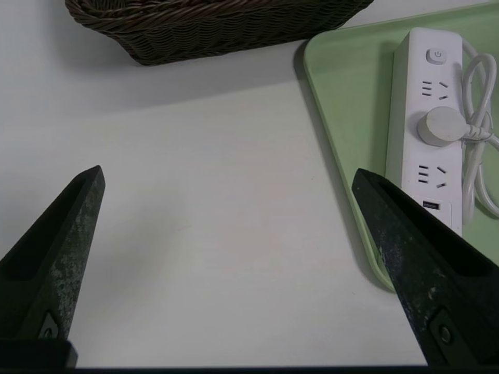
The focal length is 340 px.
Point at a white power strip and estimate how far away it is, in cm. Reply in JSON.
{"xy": [434, 129], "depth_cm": 26.8}
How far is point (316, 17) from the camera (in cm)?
30.9
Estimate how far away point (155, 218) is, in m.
0.303
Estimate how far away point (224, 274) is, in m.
0.285
